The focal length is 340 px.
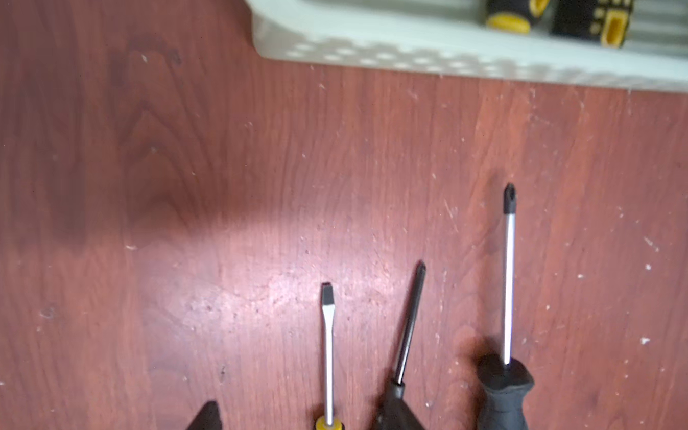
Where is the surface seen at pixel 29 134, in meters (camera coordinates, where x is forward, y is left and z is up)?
(0.122, 0.124, 0.030)

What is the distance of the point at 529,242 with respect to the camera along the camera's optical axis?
214mm

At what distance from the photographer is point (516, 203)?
0.20m

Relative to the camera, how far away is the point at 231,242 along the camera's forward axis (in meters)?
0.16

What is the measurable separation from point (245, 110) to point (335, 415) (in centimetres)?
16.5

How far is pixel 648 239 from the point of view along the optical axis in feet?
0.81

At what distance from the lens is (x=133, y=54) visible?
12.8 centimetres

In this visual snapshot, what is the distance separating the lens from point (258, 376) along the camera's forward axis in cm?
17.9

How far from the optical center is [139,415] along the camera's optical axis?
16.3 cm

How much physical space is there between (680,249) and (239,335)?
29.3 cm

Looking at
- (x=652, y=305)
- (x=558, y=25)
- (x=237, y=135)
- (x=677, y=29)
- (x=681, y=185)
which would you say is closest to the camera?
(x=237, y=135)

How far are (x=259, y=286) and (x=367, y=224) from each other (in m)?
0.06

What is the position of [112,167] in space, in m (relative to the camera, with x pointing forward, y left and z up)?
(0.134, 0.097, 0.019)

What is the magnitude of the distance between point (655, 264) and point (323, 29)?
28.6 centimetres

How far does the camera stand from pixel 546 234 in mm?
217

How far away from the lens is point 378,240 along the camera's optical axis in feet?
0.60

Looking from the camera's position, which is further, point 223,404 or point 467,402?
point 467,402

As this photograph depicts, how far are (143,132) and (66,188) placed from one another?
38 mm

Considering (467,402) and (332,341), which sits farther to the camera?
(467,402)

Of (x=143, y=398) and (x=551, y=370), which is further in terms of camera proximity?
(x=551, y=370)

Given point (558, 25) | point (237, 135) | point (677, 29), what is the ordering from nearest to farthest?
point (237, 135)
point (558, 25)
point (677, 29)

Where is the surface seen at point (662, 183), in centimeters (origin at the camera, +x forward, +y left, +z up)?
(23.7, -19.6, 1.9)

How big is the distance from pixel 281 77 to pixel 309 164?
38mm
